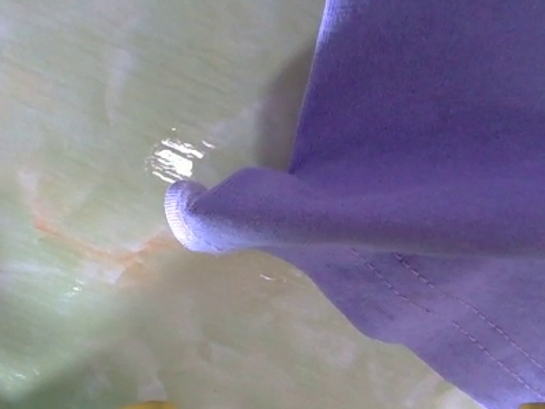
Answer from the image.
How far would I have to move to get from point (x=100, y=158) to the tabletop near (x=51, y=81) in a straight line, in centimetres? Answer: Roughly 2.0 cm
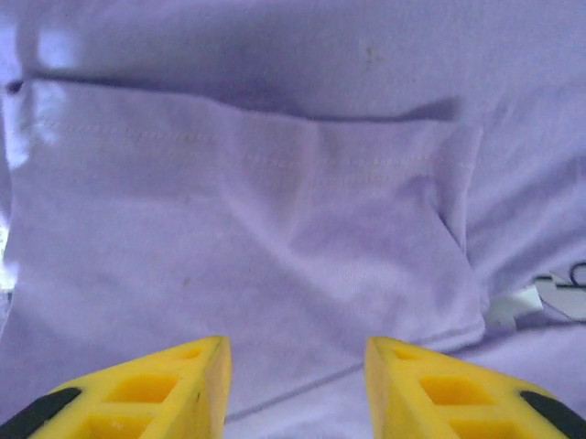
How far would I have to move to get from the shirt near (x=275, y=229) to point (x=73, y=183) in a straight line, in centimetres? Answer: Roughly 7.8 cm
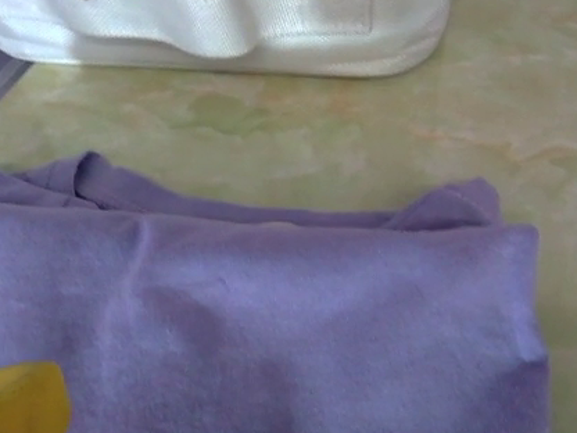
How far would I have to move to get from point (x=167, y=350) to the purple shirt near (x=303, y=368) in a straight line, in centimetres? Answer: Roughly 3.4 cm
